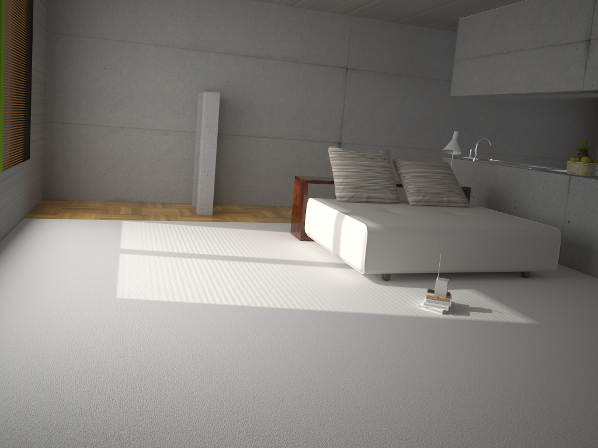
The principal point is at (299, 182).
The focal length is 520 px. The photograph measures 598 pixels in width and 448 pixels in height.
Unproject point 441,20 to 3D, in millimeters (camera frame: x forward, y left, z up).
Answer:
(8145, -2244, 2560)

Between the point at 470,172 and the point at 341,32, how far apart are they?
3.02 metres

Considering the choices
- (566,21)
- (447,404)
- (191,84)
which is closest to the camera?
(447,404)

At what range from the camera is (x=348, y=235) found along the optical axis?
15.6 ft

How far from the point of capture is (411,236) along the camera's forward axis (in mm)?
4583

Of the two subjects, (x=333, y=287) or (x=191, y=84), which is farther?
(x=191, y=84)

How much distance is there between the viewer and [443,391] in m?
2.72

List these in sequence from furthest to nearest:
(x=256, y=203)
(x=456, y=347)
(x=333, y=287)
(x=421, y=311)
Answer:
(x=256, y=203) → (x=333, y=287) → (x=421, y=311) → (x=456, y=347)

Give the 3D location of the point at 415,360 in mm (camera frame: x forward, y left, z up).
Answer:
(3076, -694, -1058)

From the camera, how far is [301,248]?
18.4 feet

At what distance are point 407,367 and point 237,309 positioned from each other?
4.18 feet

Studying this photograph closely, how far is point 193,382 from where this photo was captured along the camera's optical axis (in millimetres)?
2604

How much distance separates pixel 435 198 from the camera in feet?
19.6

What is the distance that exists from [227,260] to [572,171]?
419 centimetres

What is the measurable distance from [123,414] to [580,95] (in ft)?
20.0

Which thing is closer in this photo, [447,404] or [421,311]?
[447,404]

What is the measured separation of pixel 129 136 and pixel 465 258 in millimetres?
5053

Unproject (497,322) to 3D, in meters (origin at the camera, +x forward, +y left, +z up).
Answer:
(3.83, -1.48, -1.04)

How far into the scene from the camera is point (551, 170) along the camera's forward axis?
660 cm

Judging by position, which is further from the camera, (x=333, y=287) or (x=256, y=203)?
(x=256, y=203)

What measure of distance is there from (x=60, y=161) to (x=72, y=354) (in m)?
5.13

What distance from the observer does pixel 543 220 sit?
20.2 ft

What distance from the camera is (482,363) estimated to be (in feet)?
10.2
